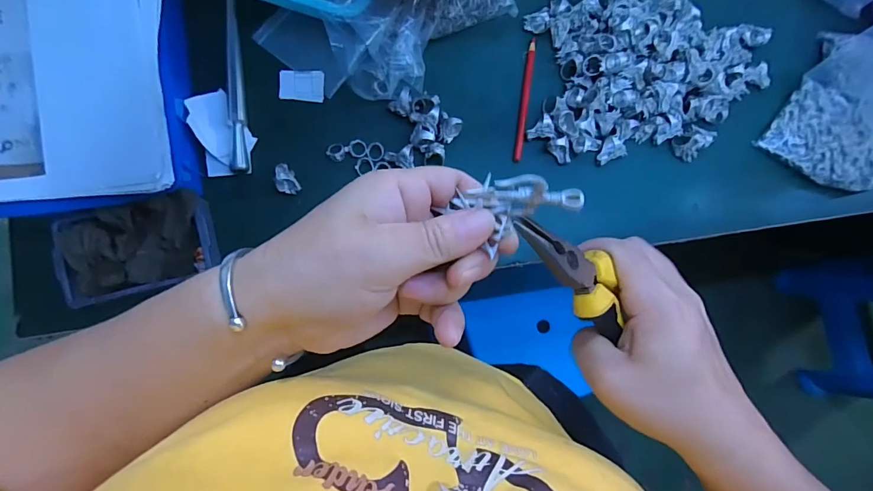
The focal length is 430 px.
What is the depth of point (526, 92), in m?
0.558
